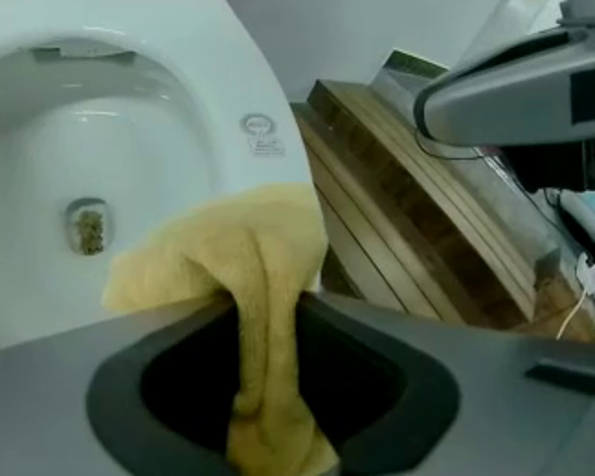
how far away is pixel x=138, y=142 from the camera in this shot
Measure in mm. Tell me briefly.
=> The distance between the lens and pixel x=138, y=142 is 334 mm.
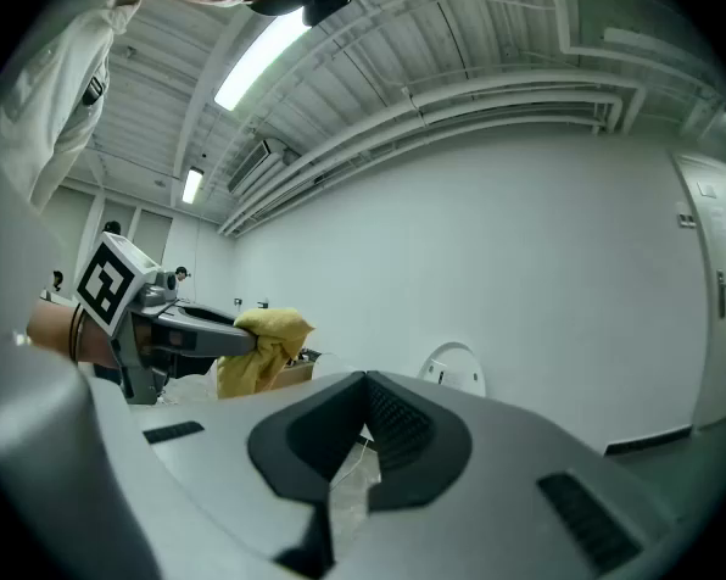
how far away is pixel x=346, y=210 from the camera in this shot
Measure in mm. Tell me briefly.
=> The distance between the lens and pixel x=346, y=210 is 1730 mm.
